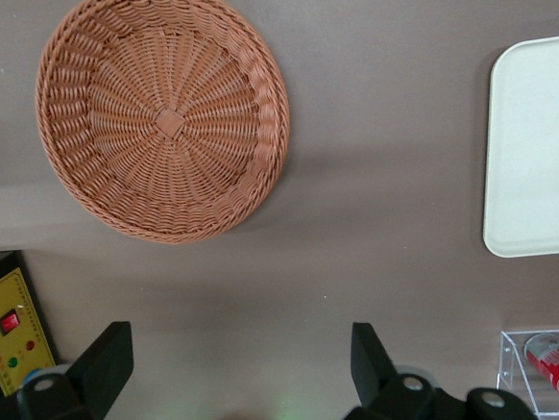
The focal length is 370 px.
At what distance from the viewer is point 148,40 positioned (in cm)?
43.2

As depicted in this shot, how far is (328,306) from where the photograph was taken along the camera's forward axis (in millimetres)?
550

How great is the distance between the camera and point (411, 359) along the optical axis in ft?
1.88

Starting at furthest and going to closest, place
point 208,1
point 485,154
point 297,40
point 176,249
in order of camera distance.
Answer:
point 176,249, point 485,154, point 297,40, point 208,1

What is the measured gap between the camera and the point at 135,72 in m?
0.44

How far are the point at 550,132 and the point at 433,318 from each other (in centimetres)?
28.8

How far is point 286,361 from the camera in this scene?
1.931 ft

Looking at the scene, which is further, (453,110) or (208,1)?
(453,110)

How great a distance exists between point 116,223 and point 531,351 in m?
0.59

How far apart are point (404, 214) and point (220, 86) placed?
0.943ft

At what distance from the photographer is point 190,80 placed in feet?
1.45

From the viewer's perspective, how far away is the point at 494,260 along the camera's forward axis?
0.51 m

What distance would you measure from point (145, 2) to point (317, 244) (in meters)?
0.35

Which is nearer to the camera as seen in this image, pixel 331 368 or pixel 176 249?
pixel 176 249

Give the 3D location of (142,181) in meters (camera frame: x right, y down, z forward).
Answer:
(-0.180, -0.038, 0.486)

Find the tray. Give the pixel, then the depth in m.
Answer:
[534, 145], 0.457 m

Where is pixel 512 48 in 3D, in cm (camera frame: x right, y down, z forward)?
(26.2, -18.1, 42.0)

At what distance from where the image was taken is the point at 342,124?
1.518ft
